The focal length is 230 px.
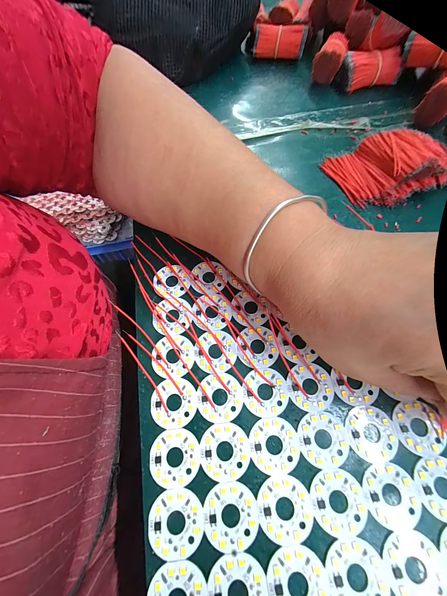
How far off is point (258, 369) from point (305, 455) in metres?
0.057

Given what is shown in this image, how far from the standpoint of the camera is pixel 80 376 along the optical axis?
143mm

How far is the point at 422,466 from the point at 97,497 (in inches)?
8.92

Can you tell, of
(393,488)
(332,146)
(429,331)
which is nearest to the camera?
(429,331)

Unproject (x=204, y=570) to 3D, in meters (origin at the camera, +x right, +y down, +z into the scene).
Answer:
(-0.010, 0.143, 0.122)

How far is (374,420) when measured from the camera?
0.149 metres

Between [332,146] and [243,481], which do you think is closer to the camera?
[243,481]

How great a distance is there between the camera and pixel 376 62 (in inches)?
11.32

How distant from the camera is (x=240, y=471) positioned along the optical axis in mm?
139

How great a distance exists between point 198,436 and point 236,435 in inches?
0.96

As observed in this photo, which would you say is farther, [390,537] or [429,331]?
[390,537]

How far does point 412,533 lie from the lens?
0.126m

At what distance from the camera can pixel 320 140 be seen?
27.1 centimetres

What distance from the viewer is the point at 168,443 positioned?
0.146 metres

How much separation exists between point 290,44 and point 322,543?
0.549 metres

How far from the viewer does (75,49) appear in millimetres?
146

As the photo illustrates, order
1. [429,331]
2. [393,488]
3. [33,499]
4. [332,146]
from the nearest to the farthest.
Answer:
[429,331]
[33,499]
[393,488]
[332,146]

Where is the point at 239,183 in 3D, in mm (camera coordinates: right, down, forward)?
(10, -68, 138)

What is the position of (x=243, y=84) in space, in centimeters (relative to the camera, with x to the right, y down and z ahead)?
(2.8, -30.9, 33.5)

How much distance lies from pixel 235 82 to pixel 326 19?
159mm

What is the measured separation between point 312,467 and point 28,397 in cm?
16.4

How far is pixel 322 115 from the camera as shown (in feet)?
0.975

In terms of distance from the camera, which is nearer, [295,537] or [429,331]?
[429,331]
